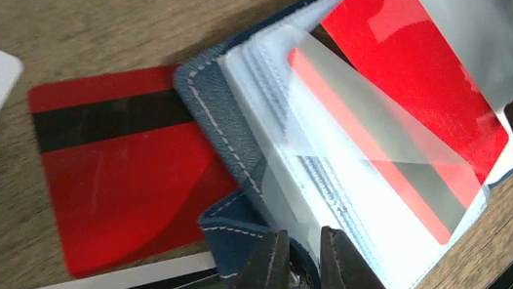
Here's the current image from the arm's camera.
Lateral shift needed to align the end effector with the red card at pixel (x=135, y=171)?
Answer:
left: 49mm
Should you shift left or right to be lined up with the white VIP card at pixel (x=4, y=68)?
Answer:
left
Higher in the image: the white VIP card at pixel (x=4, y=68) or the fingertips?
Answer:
the white VIP card at pixel (x=4, y=68)
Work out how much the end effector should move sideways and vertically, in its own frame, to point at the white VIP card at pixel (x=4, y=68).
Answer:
left: 79mm; up: 41mm
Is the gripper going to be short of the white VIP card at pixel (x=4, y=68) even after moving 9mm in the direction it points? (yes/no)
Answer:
yes
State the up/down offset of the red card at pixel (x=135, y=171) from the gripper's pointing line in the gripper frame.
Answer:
up: 10mm
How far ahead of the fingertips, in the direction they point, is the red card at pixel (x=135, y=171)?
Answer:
about 21mm
